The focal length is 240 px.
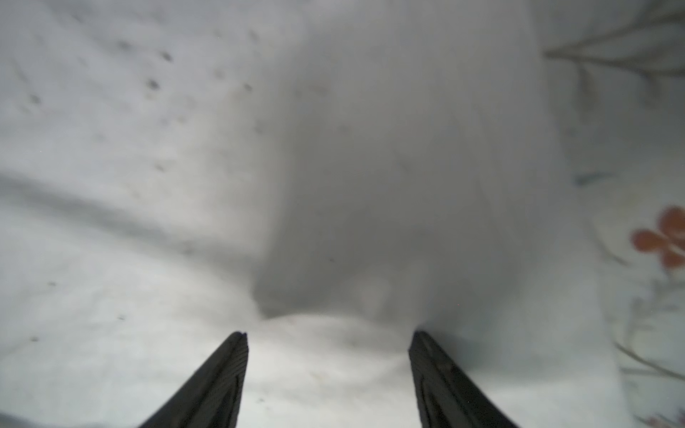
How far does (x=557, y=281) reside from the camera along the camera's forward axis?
0.08 m

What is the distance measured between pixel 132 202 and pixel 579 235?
163 millimetres

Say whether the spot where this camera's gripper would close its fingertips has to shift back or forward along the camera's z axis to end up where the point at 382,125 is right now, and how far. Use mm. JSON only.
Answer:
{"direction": "back", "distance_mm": 18}

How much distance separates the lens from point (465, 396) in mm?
62

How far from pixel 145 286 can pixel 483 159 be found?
0.15m

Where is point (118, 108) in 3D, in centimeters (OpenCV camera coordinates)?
(-7.9, -3.5, 8.9)

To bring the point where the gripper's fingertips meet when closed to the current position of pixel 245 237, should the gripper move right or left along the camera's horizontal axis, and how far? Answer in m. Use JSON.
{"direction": "left", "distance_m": 0.034}

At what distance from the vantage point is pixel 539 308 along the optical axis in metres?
0.08

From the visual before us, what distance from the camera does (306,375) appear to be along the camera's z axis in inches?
4.50

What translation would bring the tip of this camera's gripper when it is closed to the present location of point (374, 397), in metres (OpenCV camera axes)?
(0.021, 0.031, 0.016)

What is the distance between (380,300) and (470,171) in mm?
55

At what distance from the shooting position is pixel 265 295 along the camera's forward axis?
10.5cm

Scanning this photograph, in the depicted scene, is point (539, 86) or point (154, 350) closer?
point (539, 86)

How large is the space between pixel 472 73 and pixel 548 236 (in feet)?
0.18

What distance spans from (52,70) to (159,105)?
4.6cm

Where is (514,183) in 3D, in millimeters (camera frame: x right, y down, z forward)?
(57, -7, 75)

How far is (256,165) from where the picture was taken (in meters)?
0.09

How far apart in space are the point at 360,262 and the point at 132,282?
0.11 meters

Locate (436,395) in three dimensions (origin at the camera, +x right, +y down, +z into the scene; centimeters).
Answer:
(3.3, 5.5, 7.5)

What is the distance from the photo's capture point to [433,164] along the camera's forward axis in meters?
0.08

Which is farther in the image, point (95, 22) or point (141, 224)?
point (141, 224)

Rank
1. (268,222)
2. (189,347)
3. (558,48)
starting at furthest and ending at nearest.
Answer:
(189,347) > (268,222) > (558,48)

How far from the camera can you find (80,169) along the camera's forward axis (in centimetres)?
10.0

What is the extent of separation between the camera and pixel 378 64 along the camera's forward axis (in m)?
0.07

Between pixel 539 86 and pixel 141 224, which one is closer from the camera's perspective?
pixel 539 86

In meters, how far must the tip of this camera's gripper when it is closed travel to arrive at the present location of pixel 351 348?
0.02

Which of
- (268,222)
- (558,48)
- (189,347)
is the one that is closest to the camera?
(558,48)
